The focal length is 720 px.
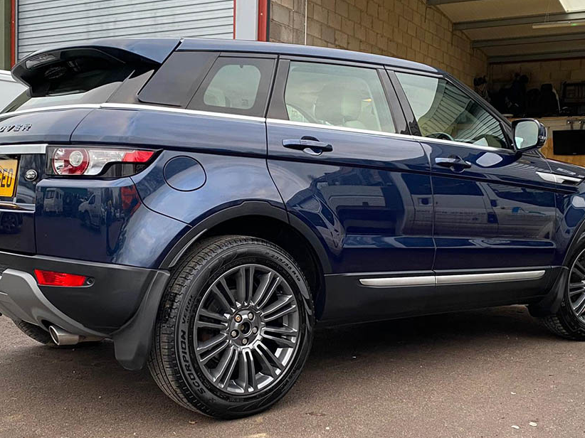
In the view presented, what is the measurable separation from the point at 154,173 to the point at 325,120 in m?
1.04

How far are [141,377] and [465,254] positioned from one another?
6.21ft

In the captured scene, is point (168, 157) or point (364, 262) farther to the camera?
point (364, 262)

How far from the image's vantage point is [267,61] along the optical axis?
138 inches

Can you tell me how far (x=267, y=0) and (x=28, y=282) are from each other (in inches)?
287

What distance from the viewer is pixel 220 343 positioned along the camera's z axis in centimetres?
311

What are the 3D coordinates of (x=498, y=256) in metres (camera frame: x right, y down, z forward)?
(1.20, 0.22, 4.21)

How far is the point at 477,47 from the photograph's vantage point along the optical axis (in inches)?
787

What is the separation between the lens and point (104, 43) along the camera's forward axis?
3193 mm

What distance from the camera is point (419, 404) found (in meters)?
3.43

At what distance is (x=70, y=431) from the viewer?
9.92 ft

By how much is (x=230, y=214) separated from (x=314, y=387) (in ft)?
3.70

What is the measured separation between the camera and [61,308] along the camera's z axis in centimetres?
291

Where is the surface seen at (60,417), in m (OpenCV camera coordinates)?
(-1.04, 0.89, 3.20)

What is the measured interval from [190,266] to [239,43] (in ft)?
3.80

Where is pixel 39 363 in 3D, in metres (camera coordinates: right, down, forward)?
(-1.44, 0.83, 4.07)

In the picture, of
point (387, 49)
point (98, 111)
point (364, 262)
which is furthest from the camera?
point (387, 49)

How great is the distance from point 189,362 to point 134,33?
874 cm

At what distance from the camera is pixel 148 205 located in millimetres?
2891

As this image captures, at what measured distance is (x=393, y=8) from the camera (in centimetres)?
1456

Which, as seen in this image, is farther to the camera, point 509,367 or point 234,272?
point 509,367

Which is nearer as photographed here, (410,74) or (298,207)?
(298,207)

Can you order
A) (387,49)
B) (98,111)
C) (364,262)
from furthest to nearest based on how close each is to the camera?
(387,49), (364,262), (98,111)
